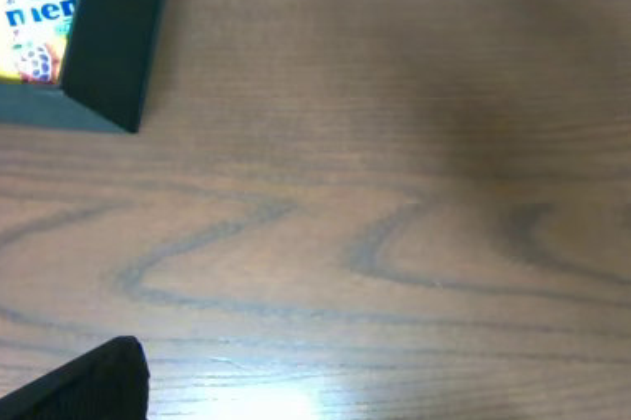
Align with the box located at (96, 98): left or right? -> left
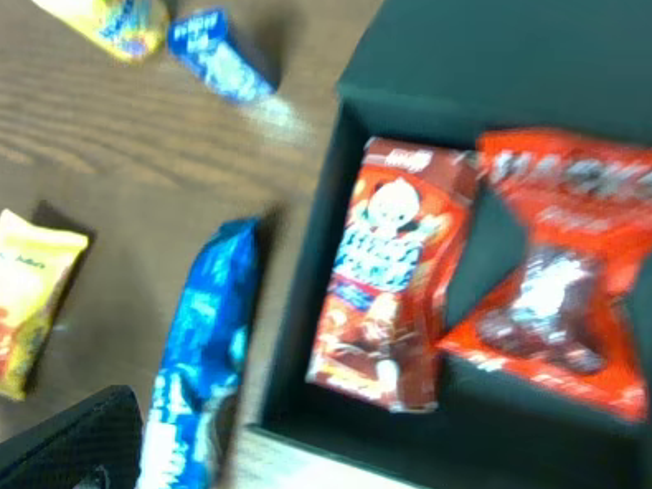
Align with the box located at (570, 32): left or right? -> right
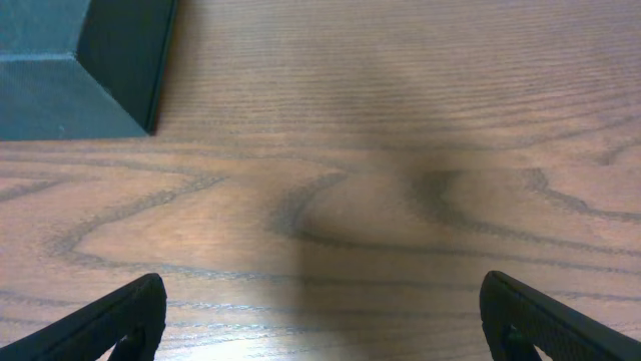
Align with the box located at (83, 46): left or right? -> left
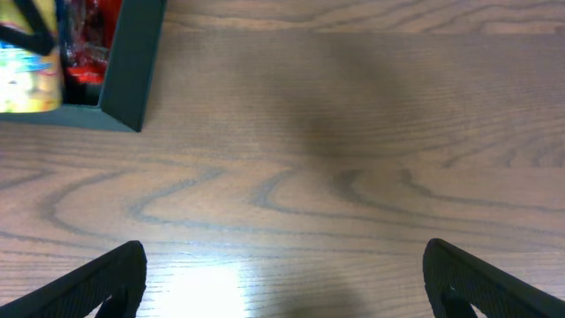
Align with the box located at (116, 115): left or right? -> left
